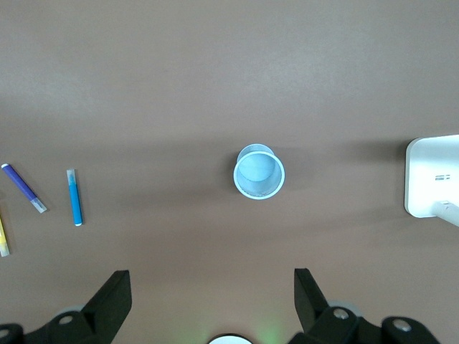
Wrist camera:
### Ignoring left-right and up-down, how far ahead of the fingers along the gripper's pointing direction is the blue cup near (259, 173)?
about 16.4 in

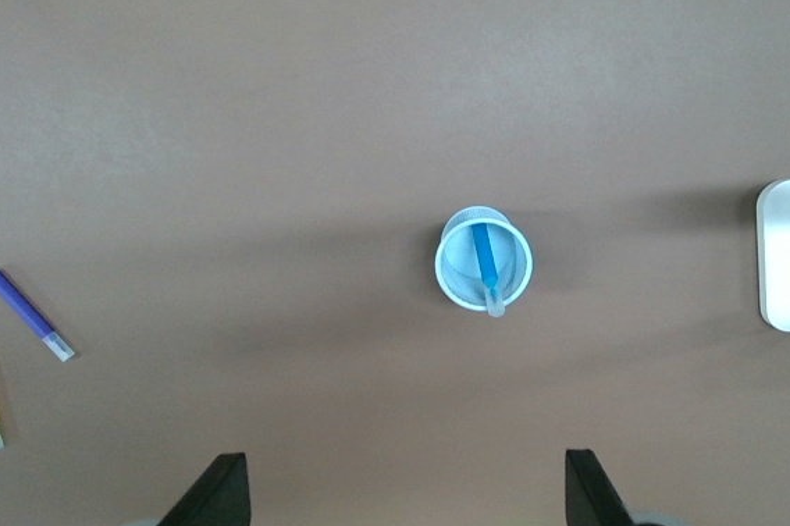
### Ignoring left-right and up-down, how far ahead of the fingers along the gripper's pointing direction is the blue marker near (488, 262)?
about 15.9 in

